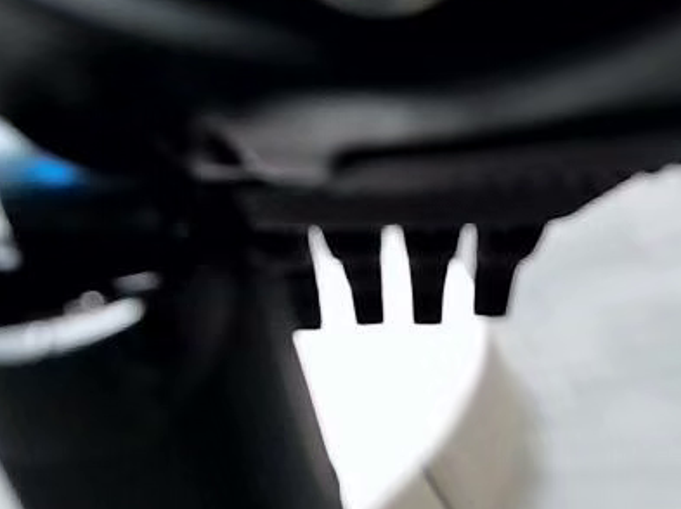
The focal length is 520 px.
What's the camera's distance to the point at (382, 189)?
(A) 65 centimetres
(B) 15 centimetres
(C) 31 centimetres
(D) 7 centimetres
(D) 7 centimetres

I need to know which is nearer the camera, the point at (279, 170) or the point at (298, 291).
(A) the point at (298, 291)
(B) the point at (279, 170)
(B) the point at (279, 170)

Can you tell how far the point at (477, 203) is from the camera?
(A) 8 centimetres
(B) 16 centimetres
(A) 8 centimetres

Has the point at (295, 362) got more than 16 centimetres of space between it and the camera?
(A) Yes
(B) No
(B) No

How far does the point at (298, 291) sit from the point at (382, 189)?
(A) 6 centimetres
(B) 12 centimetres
(A) 6 centimetres

